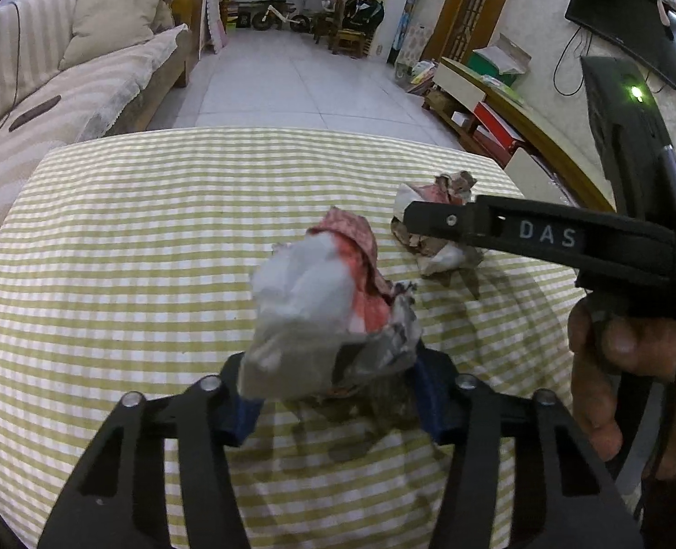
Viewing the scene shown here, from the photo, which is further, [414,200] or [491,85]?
[491,85]

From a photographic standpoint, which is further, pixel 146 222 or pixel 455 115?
pixel 455 115

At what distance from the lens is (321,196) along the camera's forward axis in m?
0.185

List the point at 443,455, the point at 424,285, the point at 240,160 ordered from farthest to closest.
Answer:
the point at 240,160, the point at 424,285, the point at 443,455

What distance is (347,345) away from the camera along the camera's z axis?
72mm

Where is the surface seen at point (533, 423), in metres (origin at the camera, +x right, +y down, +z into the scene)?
(0.056, 0.045, 0.059)

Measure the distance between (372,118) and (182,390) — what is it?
149.9 centimetres

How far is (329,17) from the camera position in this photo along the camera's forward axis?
2.111 m

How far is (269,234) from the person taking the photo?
15.8cm

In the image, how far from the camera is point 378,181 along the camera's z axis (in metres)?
0.213

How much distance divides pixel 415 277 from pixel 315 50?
2.956 metres

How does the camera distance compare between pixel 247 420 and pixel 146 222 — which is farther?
pixel 146 222

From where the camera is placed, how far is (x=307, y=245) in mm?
79

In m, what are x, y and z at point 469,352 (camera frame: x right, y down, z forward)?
(0.073, 0.045, 0.143)

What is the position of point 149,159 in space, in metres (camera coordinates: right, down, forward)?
(-0.148, -0.087, 0.171)

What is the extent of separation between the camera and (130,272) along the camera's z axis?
0.399 feet

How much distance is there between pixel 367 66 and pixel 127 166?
8.614ft

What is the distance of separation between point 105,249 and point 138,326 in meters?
0.058

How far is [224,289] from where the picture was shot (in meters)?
0.132

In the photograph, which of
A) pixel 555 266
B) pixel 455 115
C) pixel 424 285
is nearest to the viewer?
pixel 424 285

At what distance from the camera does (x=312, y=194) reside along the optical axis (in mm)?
185

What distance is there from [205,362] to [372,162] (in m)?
0.199

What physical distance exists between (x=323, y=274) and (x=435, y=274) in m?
0.114
